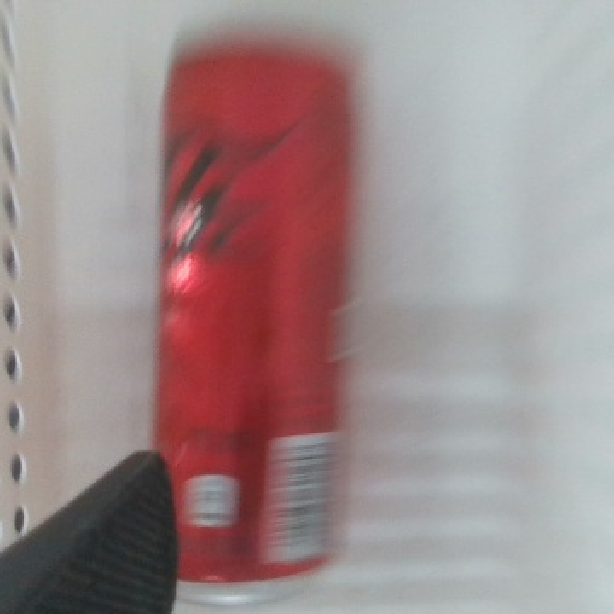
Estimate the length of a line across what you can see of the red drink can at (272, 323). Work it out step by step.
Real span: about 4.8 cm
Edges: (161, 320), (340, 326)
Span in pixels = sqrt((340 - 161)^2 + (326 - 320)^2) = 179 px
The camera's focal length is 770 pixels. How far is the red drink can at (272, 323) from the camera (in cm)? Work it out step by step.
Distance from the camera = focal length * real span / span in pixels = 770 * 4.8 / 179 = 20.6 cm
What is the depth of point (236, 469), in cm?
19.3
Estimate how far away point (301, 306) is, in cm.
20.0
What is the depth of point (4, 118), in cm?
22.3
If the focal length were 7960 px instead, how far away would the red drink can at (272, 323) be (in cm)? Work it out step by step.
Distance from the camera = focal length * real span / span in pixels = 7960 * 4.8 / 179 = 213.5 cm
